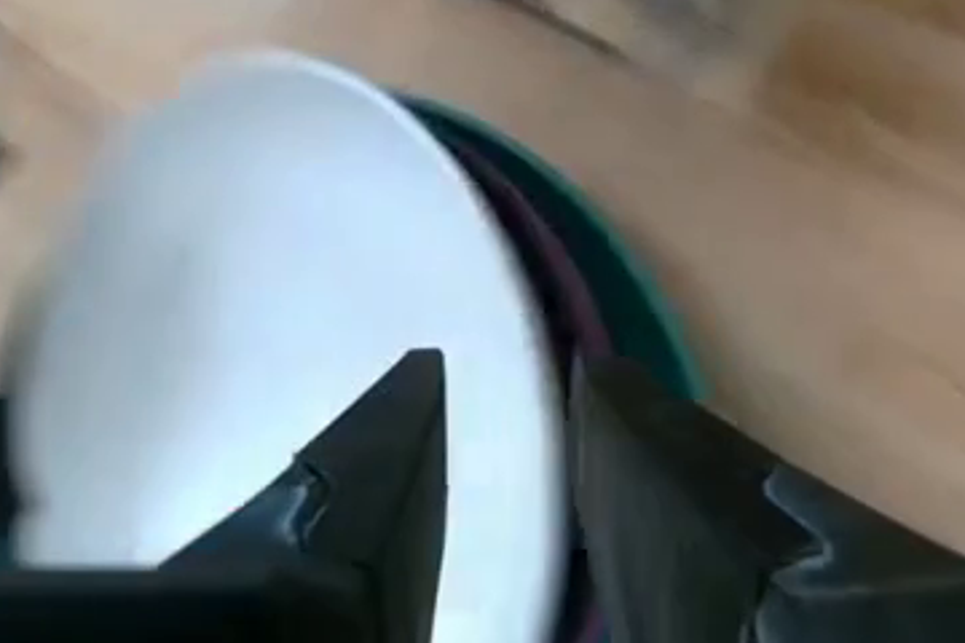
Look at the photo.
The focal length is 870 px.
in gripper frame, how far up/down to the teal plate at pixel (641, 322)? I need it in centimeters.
3.4 down
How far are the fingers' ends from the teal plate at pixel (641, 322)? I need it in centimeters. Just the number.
10.5
